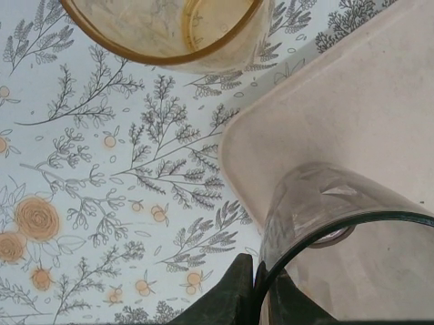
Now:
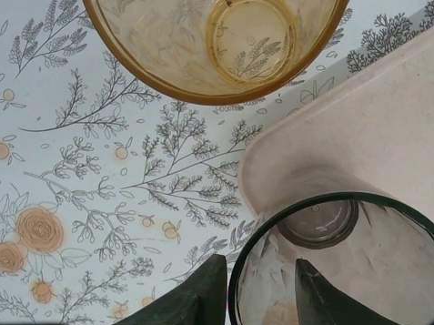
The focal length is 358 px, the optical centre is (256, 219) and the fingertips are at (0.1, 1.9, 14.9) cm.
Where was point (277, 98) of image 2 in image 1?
[252, 82]
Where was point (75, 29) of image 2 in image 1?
[62, 27]
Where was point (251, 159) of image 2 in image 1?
[230, 140]
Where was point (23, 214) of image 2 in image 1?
[21, 204]
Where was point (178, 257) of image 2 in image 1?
[167, 239]
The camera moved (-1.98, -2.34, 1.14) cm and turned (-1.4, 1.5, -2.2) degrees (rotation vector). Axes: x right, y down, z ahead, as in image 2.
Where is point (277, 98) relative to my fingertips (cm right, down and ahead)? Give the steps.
In image 1: (252, 82)
Lens distortion: small
With the camera's turn undone = (252, 82) rotated by (1.4, -1.5, 2.2) degrees = (248, 72)
Disparity in x = 248 − 277 = -29 px
Pixels from centre = 248 − 256 = -8 px
Depth = (focal length × move right − pixels from centre × move ahead) / disparity = (358 × (-1.98) − (-8) × 1.14) / (-29) = (-708.84 − (-9.12)) / (-29) = -699.72 / (-29) = 24.1 cm
Right of the camera = (x − centre x) × depth / focal length = (277 − 256) × 24.1 / 358 = 1.4 cm
Down from the camera = (y − centre y) × depth / focal length = (98 − 219) × 24.1 / 358 = -8.1 cm
From the fingertips = (right, down, depth) − fingertips = (1.4, -8.1, 24.1) − (0.1, 1.9, 14.9) = (1.3, -10.0, 9.2) cm
Between the fingers? no
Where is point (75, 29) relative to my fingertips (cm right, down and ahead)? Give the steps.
In image 1: (62, 27)
Lens distortion: small
With the camera's turn undone = (62, 27) rotated by (1.4, -1.5, 2.2) degrees = (55, 5)
Disparity in y = 5 − 29 = -24 px
Pixels from centre = 5 − 219 = -214 px
Depth = (focal length × move down − pixels from centre × move ahead) / disparity = (358 × (-2.34) − (-214) × 1.14) / (-24) = (-837.72 − (-243.96)) / (-24) = -593.76 / (-24) = 24.7 cm
Right of the camera ≈ -12.7 cm
Down from the camera ≈ -13.2 cm
From the fingertips = (right, down, depth) − fingertips = (-12.7, -13.2, 24.7) − (0.1, 1.9, 14.9) = (-12.8, -15.1, 9.8) cm
Between the fingers? no
